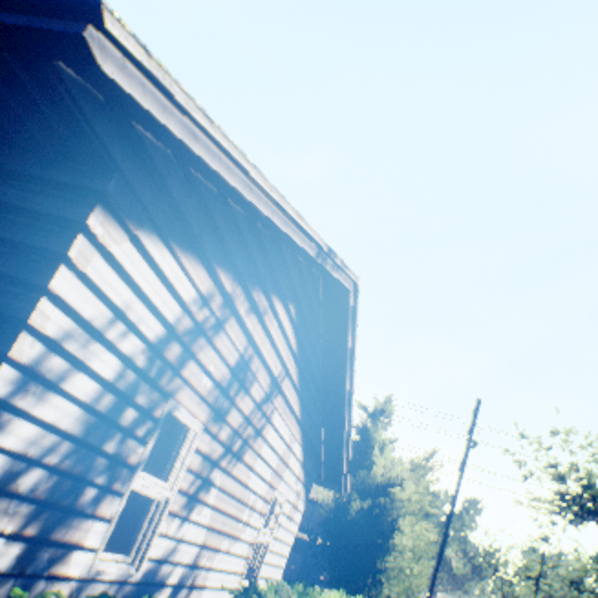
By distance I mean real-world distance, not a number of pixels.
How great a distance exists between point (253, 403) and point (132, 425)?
9.46ft

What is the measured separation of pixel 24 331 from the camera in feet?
11.4

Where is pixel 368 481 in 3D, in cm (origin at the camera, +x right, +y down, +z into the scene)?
(213, 564, 1781)

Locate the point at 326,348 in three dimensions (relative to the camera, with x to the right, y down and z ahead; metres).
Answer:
(0.48, 0.89, 10.40)

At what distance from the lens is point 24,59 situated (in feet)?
10.5

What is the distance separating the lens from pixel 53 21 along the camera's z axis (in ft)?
8.94

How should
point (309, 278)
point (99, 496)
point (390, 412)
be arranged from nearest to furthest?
point (99, 496)
point (309, 278)
point (390, 412)

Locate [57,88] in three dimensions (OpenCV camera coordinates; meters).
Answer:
(-1.35, -1.17, 3.33)

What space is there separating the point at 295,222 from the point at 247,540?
221 inches

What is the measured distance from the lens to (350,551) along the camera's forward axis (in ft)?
53.9

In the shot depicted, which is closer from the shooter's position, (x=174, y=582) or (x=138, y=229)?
(x=138, y=229)

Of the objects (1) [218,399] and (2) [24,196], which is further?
(1) [218,399]

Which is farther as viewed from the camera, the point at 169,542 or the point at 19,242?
the point at 169,542

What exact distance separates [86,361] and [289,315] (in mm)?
4323

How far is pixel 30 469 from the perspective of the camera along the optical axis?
3801 millimetres

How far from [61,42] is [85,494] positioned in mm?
3229

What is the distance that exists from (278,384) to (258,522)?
2493 mm

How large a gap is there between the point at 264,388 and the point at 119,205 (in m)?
4.38

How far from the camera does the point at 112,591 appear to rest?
17.2 feet

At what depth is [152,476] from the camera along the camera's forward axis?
1318cm

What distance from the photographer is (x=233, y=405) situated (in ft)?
22.9

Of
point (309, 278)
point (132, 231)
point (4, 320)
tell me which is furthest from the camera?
point (309, 278)

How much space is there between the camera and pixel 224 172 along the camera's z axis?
4.20m
